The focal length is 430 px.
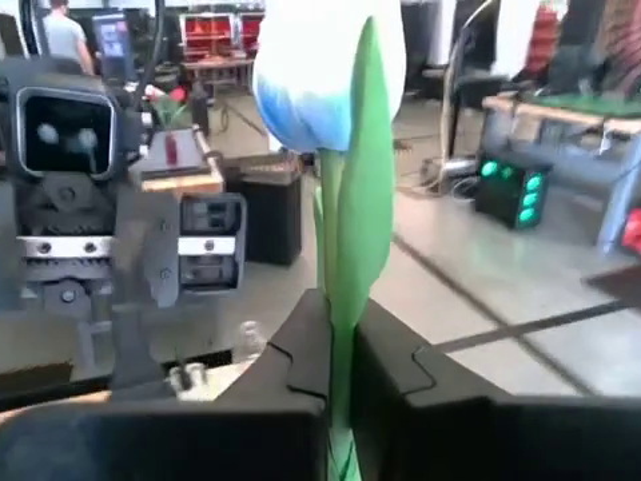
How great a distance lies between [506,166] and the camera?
10.241 ft

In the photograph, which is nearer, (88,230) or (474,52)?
(88,230)

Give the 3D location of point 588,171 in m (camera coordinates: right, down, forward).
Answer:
(1.671, -0.433, 2.858)

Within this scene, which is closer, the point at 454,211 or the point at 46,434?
the point at 46,434

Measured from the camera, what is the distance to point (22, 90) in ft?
0.600

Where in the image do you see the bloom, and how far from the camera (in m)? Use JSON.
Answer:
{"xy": [323, 67], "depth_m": 0.081}

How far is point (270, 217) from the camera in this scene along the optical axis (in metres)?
2.590

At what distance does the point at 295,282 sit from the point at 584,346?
4.732ft

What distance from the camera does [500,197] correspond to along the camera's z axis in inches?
126.58

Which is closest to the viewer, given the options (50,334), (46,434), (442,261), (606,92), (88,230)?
(46,434)

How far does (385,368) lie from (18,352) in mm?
2459

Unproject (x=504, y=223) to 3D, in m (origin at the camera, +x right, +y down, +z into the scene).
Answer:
(1.302, -0.121, 3.216)

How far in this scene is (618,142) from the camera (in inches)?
109.34

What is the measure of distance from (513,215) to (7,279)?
3.303m

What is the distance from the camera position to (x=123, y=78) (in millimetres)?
2663

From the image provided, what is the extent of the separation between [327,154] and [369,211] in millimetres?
15

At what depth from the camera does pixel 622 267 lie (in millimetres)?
2694

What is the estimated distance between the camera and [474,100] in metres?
3.505
